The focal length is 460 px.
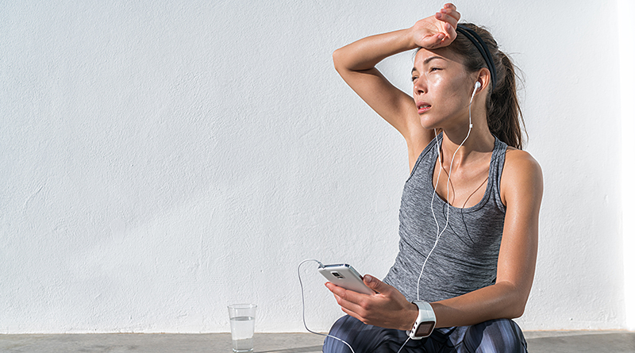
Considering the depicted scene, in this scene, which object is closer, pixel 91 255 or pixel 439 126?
pixel 439 126

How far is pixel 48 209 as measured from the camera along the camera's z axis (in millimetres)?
2023

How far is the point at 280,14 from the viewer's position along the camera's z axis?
207 cm

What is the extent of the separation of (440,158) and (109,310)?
1.62m

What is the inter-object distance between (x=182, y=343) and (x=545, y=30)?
2.08 meters

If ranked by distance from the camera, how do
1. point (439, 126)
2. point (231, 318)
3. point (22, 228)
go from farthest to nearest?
point (22, 228), point (231, 318), point (439, 126)

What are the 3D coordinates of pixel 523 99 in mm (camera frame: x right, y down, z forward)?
(925, -346, 2072)

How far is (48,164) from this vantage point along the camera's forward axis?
2.03m

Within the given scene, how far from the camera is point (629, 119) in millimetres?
2025

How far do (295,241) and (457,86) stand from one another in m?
1.19

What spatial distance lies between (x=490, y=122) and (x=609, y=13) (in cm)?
135

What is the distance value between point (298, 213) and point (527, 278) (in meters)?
1.25

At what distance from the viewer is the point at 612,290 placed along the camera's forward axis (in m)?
2.06

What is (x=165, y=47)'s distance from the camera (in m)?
2.05

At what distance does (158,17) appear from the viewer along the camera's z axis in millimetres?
2049

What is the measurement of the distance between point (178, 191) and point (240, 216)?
29cm

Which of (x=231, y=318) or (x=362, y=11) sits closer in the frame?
(x=231, y=318)

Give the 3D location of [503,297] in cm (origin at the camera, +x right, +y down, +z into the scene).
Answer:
(35, 23, 87)

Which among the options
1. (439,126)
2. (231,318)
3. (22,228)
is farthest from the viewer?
(22,228)

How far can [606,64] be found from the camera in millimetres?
2068

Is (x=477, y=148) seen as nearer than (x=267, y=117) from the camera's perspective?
Yes

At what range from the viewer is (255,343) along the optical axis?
191cm

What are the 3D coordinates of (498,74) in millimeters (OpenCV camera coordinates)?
(454, -257, 1159)
